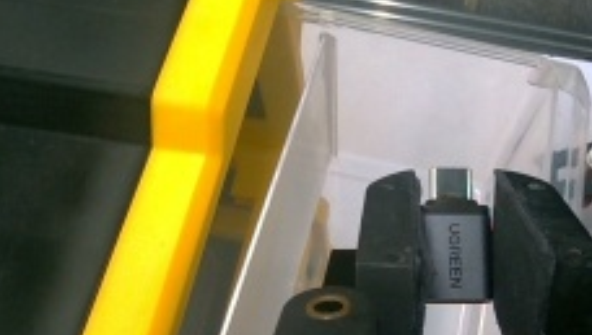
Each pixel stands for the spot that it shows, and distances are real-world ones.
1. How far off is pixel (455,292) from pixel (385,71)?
I'd say 120 mm.
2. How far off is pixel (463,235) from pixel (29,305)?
I'd say 90 mm.
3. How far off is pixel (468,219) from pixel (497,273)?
I'd say 11 mm.
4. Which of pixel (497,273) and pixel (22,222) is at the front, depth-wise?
It's pixel (497,273).
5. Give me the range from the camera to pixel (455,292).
90 mm.
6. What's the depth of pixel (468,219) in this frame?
I'd estimate 92 mm.
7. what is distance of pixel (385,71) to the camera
That's 196 mm.
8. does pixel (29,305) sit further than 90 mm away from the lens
Yep
